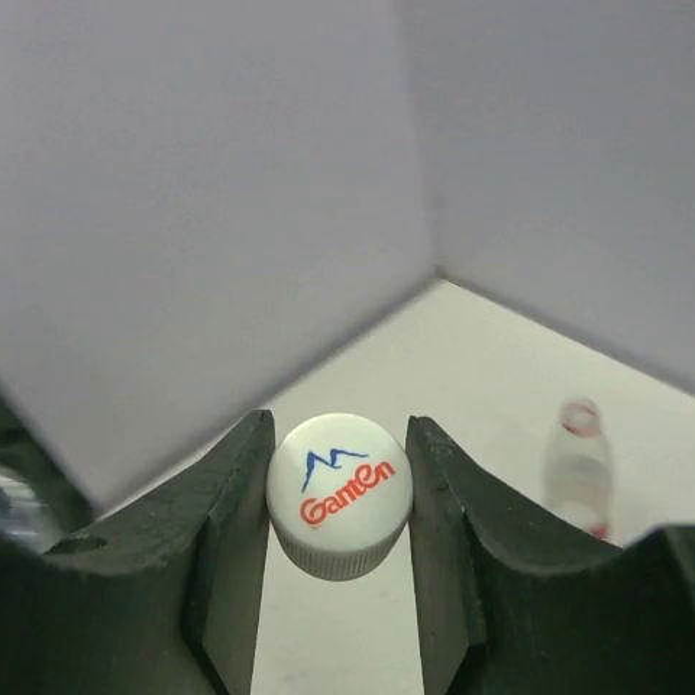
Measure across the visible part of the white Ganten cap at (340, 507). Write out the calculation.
Real size ≈ 3.3 cm
Endpoints: (340, 413), (340, 579)
Apparent size = 579 − 413 = 166 px
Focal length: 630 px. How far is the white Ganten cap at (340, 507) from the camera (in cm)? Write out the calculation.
Depth = focal length × real size ÷ apparent size = 630 × 3.3 ÷ 166 = 12.5 cm
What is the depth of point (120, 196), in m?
0.723
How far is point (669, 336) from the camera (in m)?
0.780
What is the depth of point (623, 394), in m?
0.812
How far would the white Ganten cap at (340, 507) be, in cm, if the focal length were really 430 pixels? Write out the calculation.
Depth = focal length × real size ÷ apparent size = 430 × 3.3 ÷ 166 = 8.5 cm
